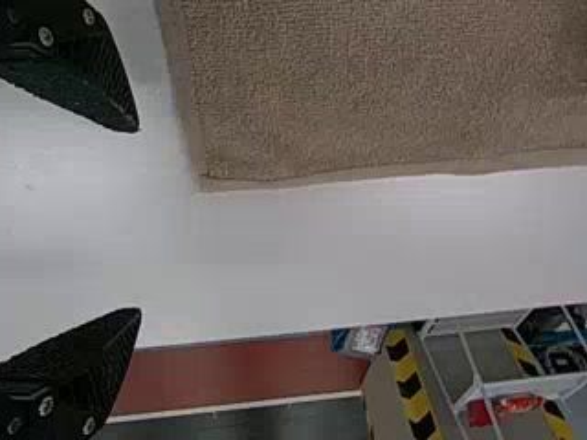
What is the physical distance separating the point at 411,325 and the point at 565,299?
1852 mm

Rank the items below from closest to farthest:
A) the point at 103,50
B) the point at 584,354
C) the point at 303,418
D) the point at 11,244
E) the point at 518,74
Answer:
the point at 103,50
the point at 518,74
the point at 11,244
the point at 584,354
the point at 303,418

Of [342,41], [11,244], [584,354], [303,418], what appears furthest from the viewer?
[303,418]

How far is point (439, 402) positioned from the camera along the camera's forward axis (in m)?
1.877

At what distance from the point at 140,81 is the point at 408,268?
239mm

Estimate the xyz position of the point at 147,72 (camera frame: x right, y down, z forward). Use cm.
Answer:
(-6.8, -6.9, 18.5)

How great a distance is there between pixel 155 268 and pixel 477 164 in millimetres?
227

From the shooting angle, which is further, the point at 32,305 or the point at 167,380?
the point at 167,380

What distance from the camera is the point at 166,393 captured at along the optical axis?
239.4cm

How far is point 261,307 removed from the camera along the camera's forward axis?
33.5cm

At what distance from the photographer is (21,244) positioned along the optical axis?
25.0cm

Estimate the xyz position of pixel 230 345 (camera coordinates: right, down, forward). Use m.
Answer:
(-0.334, 0.662, 2.097)

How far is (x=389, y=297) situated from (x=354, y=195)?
0.440 feet

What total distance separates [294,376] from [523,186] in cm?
240.4

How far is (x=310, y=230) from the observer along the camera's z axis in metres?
0.277

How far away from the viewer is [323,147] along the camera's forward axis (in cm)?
22.5

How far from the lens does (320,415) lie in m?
2.975

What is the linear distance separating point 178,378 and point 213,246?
227.4cm

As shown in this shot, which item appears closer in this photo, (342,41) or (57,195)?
(342,41)

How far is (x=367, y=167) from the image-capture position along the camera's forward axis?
23.6 centimetres

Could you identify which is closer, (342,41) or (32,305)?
(342,41)

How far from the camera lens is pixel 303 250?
0.291m

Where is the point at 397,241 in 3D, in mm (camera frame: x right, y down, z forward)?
(77, 16, 298)
